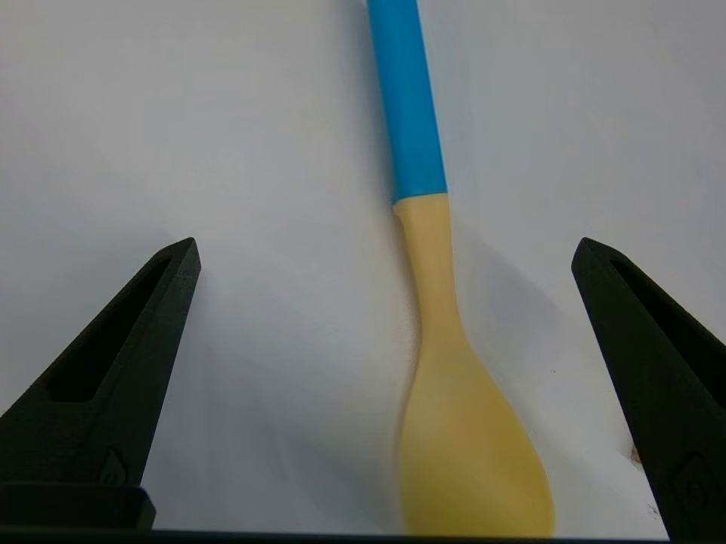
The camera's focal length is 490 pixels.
I'd like the distance from the camera to the spoon.
Answer: ~14.7cm
